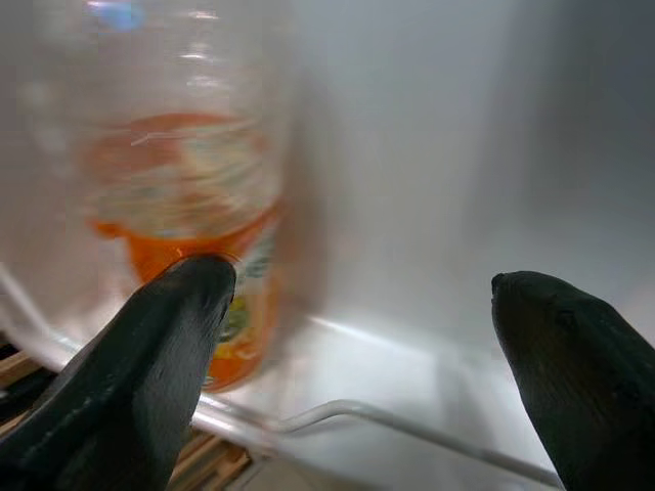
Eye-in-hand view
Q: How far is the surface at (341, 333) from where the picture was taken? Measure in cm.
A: 19.4 cm.
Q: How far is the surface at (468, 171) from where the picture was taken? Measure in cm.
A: 12.8 cm.
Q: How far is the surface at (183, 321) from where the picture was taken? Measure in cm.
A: 7.0 cm.
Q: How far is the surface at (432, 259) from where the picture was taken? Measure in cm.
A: 15.3 cm.
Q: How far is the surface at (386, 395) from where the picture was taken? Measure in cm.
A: 18.0 cm.
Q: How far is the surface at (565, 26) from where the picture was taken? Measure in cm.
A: 9.7 cm.
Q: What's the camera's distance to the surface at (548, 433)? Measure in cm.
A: 7.8 cm.
